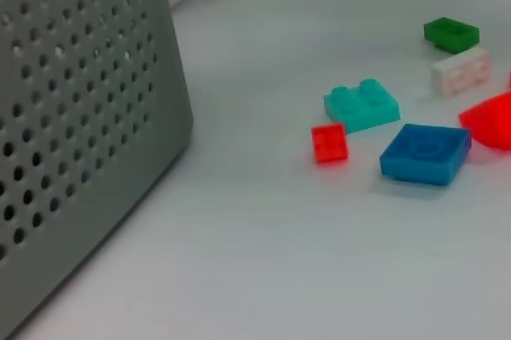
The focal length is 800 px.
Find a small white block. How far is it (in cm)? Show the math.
Position in the image: (464, 71)
Edges: (432, 84), (490, 60)
Span in the image = sqrt((490 - 432)**2 + (84 - 60)**2) = 63 px
Physical span ~ 3.3 cm
Depth = focal length * physical span / span in the image = 800 * 3.3 / 63 = 41.9 cm
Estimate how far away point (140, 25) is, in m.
0.358
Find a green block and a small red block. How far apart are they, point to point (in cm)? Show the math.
Green block: at (452, 36), depth ~ 45.5 cm
Small red block: at (328, 137), depth ~ 37.8 cm
Difference across the image ~ 9.4 cm
Depth difference = 45.5 - 37.8 = 7.7 cm
Total distance = sqrt(difference across the image**2 + depth difference**2) = sqrt(9.4**2 + 7.7**2) = 12.2 cm
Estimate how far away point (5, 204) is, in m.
0.286
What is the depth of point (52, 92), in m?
0.304
